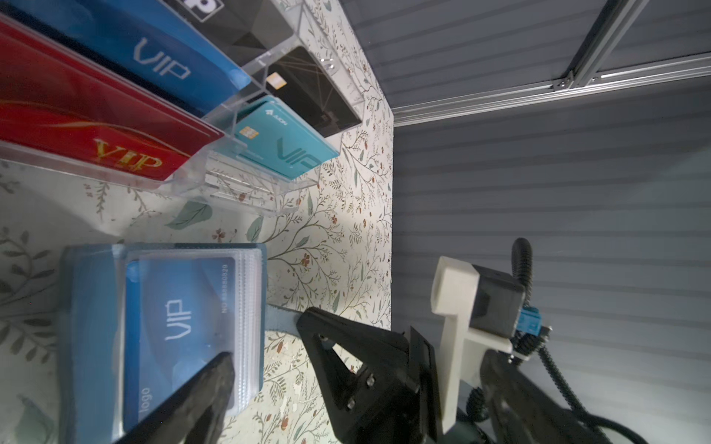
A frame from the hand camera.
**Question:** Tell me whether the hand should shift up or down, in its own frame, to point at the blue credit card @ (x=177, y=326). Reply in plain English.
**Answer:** For pointing at the blue credit card @ (x=177, y=326), the required vertical shift in the tool frame is down.

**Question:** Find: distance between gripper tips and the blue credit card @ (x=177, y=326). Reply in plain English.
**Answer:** The separation between the fingertips and the blue credit card @ (x=177, y=326) measures 0.107 m.

